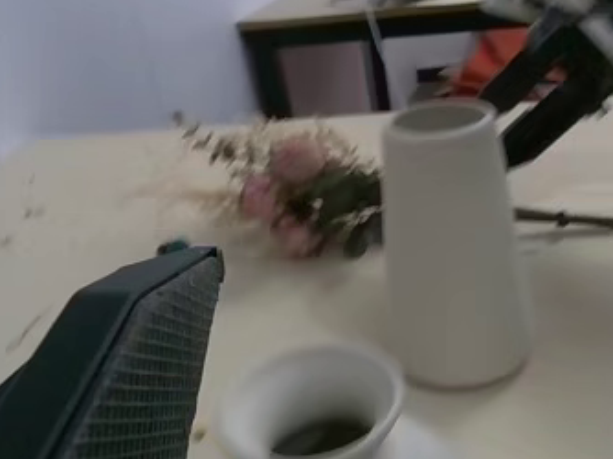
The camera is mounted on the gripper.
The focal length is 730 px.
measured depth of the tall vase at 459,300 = 14.3 in
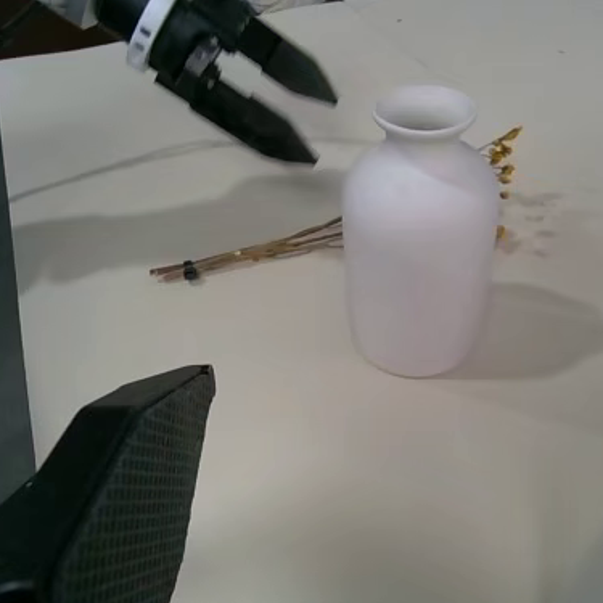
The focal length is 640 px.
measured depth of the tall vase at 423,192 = 10.8 in
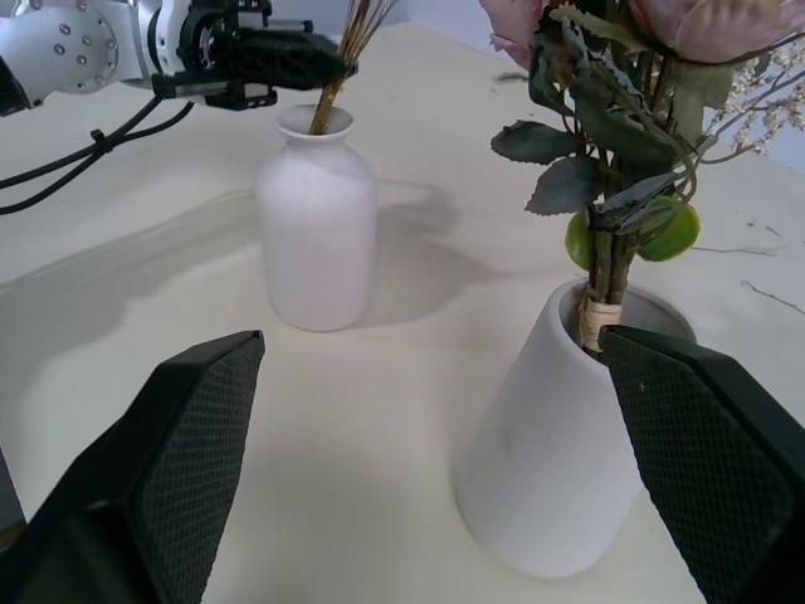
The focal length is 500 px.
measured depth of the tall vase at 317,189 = 11.1 in
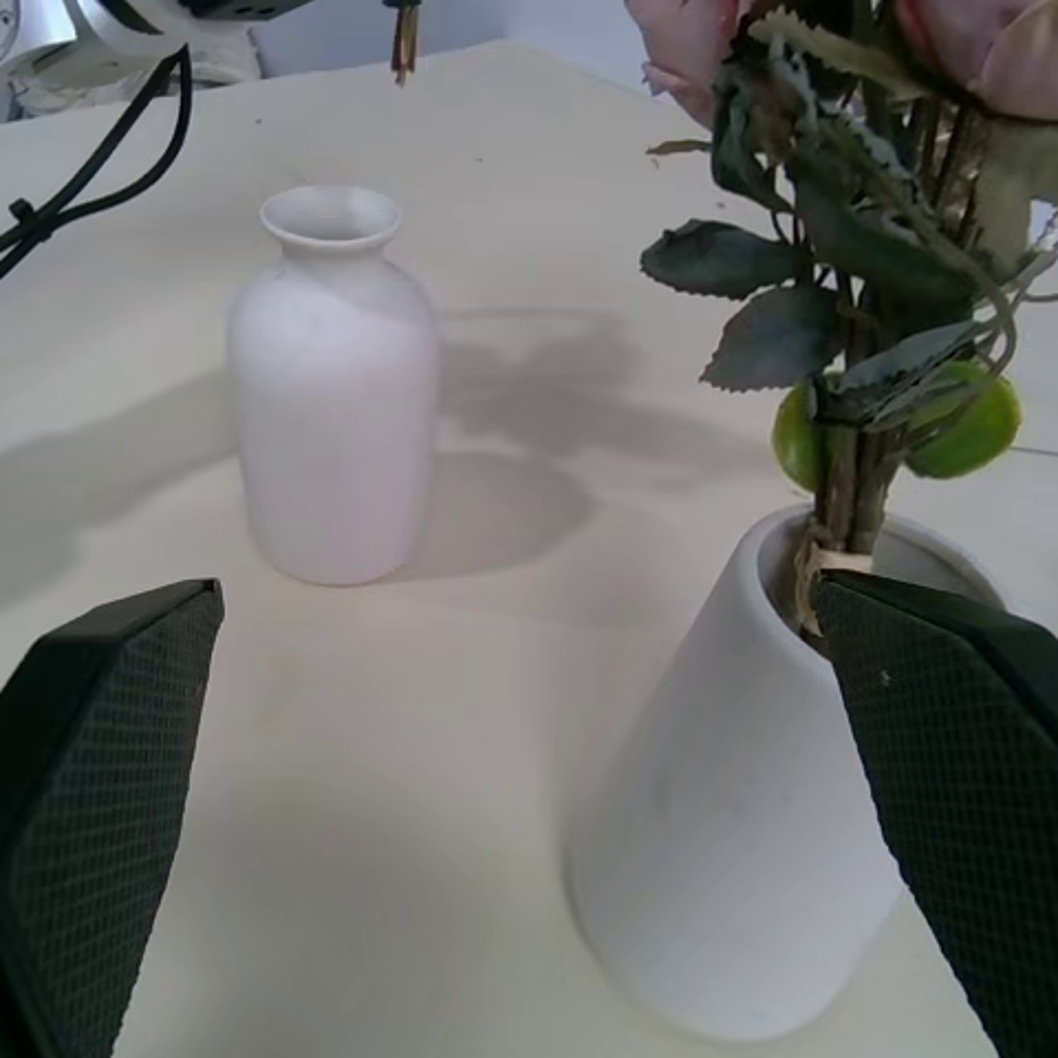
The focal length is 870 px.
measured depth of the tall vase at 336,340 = 11.0 in
